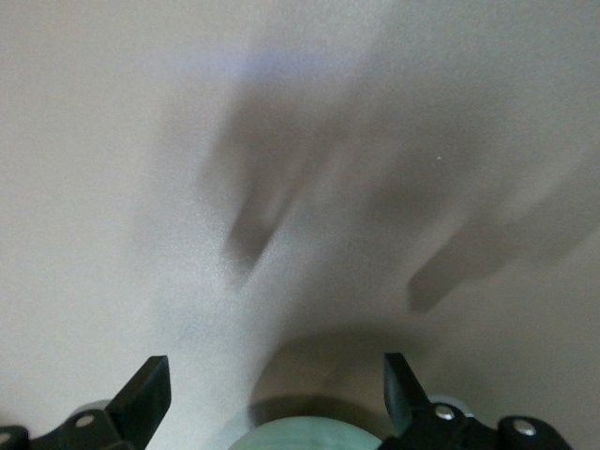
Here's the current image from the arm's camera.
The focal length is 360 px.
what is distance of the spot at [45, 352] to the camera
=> 221 mm
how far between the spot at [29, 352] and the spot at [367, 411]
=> 208 mm
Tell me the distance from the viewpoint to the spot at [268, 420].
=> 219 mm
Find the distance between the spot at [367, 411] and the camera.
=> 202 mm
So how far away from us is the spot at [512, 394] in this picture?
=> 181 mm
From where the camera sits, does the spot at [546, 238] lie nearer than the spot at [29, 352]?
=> yes
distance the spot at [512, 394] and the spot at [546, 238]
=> 90 mm
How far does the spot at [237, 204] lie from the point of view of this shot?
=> 154 mm
